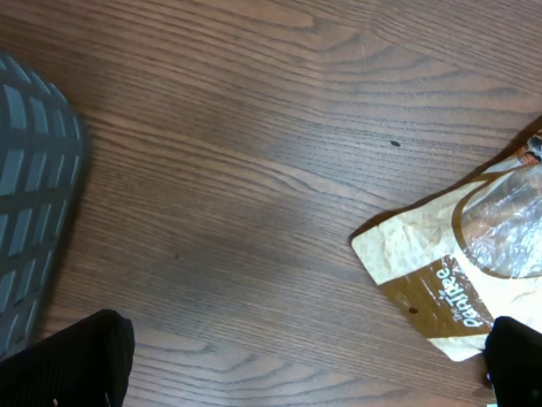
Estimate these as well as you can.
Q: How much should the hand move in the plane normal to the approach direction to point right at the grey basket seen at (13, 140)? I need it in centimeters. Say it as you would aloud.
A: Fifteen centimetres to the left and two centimetres up.
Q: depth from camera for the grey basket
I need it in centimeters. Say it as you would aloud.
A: Eighteen centimetres.
